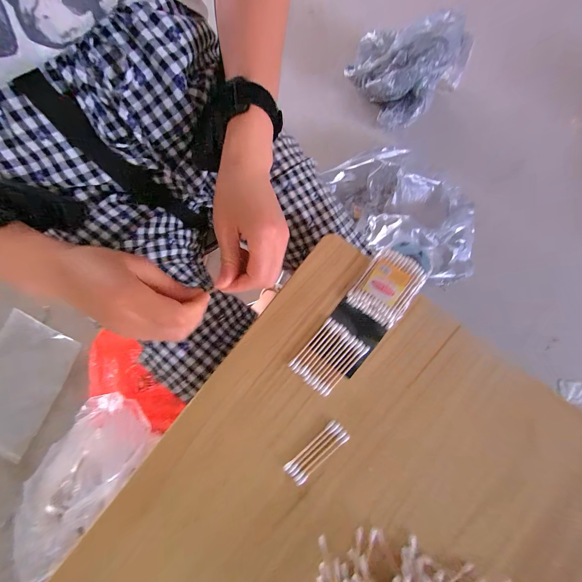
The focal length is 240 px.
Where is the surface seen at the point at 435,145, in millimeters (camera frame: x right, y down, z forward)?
(670, -677, 1134)

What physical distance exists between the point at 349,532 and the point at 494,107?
55.36 inches

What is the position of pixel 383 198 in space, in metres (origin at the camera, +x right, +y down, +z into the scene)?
(0.317, -0.316, 0.833)

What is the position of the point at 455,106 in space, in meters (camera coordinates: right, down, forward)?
(0.696, -0.778, 1.033)

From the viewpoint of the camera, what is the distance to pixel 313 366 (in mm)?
275

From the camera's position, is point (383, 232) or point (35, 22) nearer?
point (35, 22)

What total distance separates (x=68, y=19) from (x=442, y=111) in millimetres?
1359

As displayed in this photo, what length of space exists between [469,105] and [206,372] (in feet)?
4.601

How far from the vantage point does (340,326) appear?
0.915 ft

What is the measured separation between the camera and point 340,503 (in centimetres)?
25.3

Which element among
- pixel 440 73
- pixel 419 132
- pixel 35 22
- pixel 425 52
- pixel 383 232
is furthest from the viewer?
pixel 419 132

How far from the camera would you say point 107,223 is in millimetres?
289

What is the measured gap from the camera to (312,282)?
296 millimetres

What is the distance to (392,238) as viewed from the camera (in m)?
0.650

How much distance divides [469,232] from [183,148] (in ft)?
2.721

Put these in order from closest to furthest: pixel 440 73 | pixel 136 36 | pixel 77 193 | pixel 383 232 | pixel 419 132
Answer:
pixel 136 36 → pixel 77 193 → pixel 383 232 → pixel 440 73 → pixel 419 132

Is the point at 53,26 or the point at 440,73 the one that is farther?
the point at 440,73

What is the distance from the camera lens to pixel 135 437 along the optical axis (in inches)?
19.82

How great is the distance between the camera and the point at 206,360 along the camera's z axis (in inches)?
12.01

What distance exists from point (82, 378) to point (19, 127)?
0.959 meters

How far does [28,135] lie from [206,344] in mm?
271

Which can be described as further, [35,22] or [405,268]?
[405,268]

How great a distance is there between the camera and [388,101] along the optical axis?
870 mm
